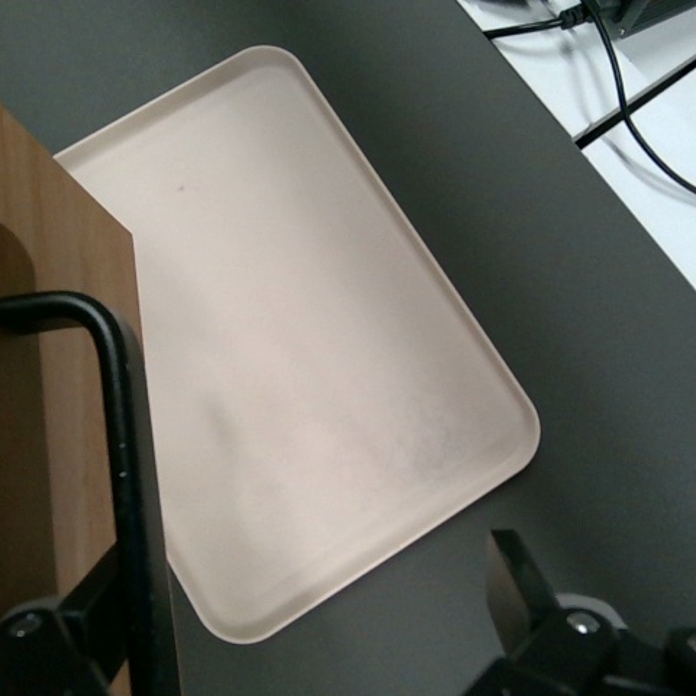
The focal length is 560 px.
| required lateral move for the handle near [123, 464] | left |
